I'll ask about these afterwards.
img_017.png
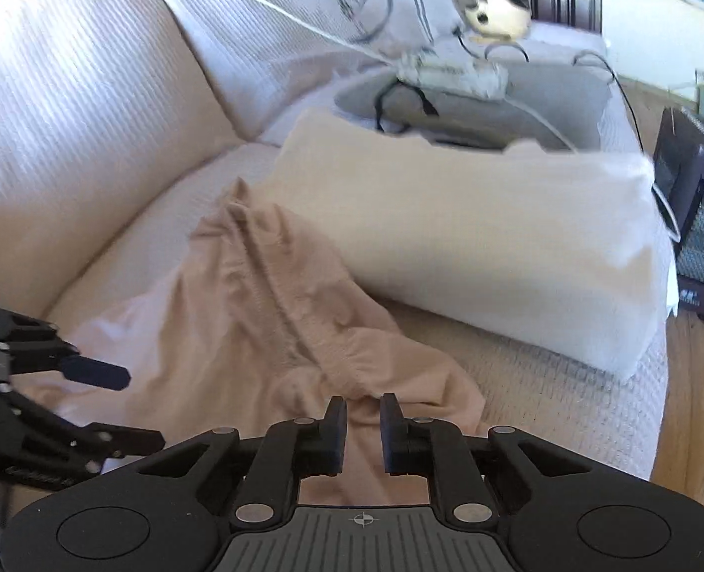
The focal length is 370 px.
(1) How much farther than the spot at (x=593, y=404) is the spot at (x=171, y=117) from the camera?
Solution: 27.9 cm.
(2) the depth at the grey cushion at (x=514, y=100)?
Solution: 39.6 cm.
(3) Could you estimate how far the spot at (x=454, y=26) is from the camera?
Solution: 111.4 cm.
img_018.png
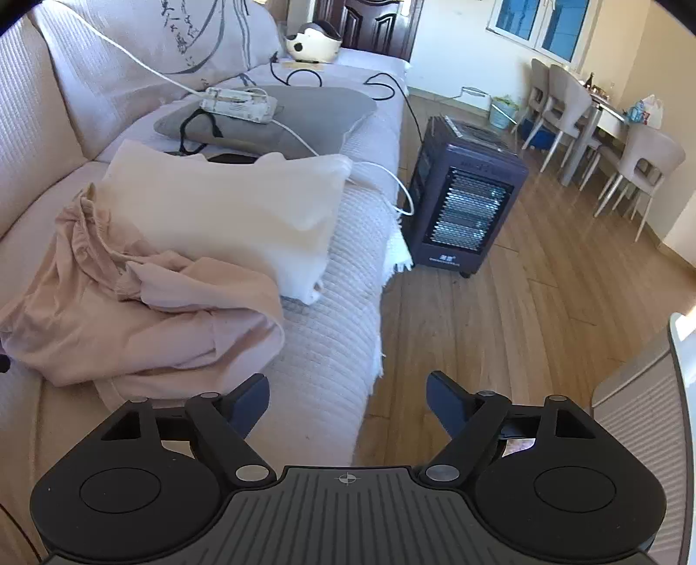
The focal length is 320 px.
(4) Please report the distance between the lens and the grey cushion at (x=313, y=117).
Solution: 50.2 cm.
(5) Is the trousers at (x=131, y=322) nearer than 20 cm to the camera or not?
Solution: No.
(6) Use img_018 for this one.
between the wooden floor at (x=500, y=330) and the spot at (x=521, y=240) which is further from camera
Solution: The spot at (x=521, y=240).
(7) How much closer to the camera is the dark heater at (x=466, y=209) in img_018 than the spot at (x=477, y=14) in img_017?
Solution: 28.6 cm.
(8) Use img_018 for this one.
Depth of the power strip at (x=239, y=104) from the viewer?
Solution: 47.3 cm.
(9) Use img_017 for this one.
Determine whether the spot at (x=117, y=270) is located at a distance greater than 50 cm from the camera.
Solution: No.
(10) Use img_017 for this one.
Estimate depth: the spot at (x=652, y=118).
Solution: 157.2 cm.
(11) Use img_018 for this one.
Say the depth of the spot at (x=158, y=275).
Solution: 24.5 cm.
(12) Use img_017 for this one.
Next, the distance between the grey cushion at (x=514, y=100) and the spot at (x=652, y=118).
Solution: 219.5 cm.
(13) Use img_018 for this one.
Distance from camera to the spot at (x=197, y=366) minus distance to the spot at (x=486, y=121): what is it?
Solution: -243.0 cm.
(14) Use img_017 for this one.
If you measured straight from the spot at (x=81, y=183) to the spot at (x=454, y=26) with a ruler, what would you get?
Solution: 133.7 cm.
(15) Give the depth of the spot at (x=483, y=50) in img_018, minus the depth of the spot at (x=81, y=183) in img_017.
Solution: 193.4 cm.
